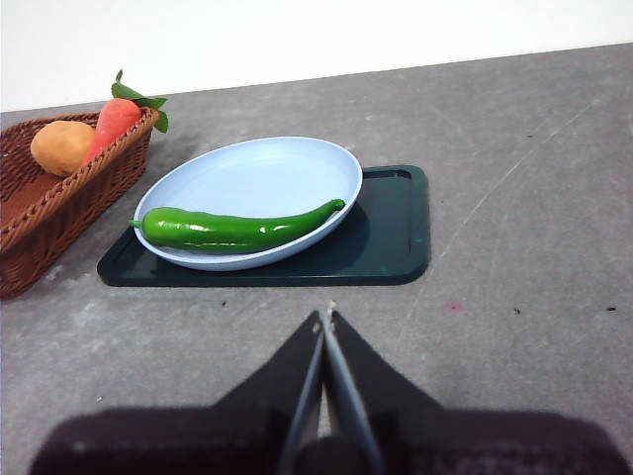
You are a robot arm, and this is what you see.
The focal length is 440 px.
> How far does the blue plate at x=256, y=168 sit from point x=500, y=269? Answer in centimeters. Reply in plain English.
I'd say 26.3 cm.
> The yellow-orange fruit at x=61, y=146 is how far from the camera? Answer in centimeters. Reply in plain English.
It's 48.0 cm away.
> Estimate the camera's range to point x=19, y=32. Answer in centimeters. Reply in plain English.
Point x=19, y=32 sits about 74.4 cm away.
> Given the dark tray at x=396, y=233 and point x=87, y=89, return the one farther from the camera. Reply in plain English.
Probably point x=87, y=89.
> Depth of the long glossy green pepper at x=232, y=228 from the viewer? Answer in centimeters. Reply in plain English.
34.2 cm or so.
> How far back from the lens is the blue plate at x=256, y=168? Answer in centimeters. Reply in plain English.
About 46.2 cm from the camera.
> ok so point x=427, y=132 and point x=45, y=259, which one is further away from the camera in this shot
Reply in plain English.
Point x=427, y=132 lies farther out.
